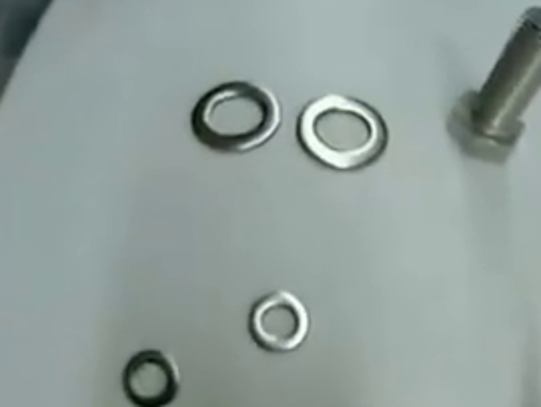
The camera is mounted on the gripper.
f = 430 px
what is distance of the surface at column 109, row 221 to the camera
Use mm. Approximately 147 millimetres
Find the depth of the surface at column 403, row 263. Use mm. Approximately 137 millimetres
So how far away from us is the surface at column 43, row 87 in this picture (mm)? Approximately 184 millimetres
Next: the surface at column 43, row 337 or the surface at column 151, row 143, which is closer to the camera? The surface at column 43, row 337
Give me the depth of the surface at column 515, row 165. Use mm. Approximately 156 millimetres
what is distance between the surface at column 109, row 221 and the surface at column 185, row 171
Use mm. Approximately 33 millimetres
